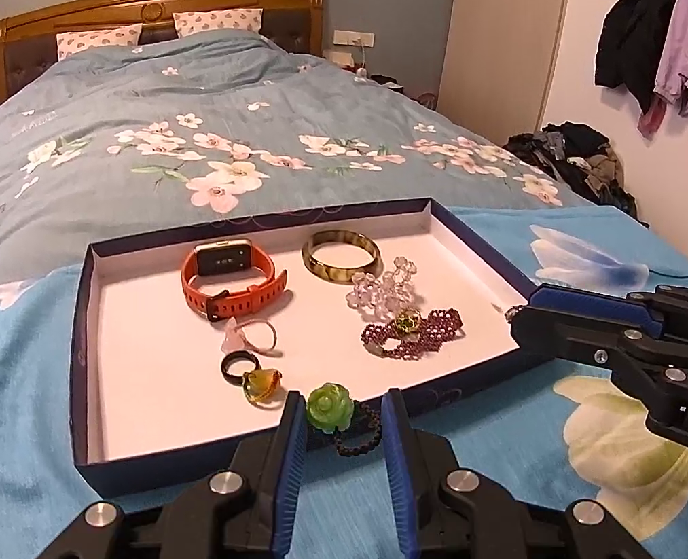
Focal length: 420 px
Prompt: Any idea how far point column 279, row 312 is from point column 680, row 307?
(1) 48.9 cm (2) 103.1 cm (3) 23.2 cm
Response: 3

Prompt: Any idea how far point column 433, row 405 is from point column 595, row 159?
(1) 166.7 cm (2) 297.3 cm (3) 945.4 cm (4) 530.1 cm
Response: 1

Prompt: Any idea how far point column 642, row 242 is from point column 93, row 533?
(1) 32.1 cm (2) 59.4 cm
Response: 2

